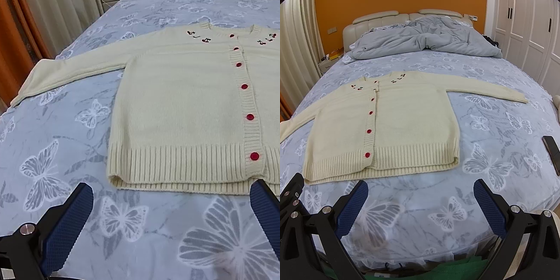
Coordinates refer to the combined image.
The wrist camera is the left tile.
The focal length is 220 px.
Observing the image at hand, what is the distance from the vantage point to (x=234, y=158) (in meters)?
0.288

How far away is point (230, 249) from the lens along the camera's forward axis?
224 millimetres

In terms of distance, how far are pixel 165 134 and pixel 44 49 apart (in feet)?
3.969

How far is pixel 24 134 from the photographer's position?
436 mm

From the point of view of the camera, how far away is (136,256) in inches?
9.70

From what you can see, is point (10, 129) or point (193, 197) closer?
point (193, 197)

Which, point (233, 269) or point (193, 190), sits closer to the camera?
point (233, 269)

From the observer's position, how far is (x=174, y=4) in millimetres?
801

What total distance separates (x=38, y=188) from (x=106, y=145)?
0.471 feet

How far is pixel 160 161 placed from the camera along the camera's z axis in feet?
1.038

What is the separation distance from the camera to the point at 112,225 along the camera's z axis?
0.279 m

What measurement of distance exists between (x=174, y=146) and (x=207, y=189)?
8.4cm

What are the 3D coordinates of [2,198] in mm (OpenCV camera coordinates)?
(-263, 112, 343)

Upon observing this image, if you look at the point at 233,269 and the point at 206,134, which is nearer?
the point at 233,269

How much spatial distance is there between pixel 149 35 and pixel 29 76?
1.224 feet

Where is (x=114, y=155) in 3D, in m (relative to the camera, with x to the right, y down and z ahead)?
(-0.037, 0.023, 0.314)

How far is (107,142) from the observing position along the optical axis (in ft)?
1.217
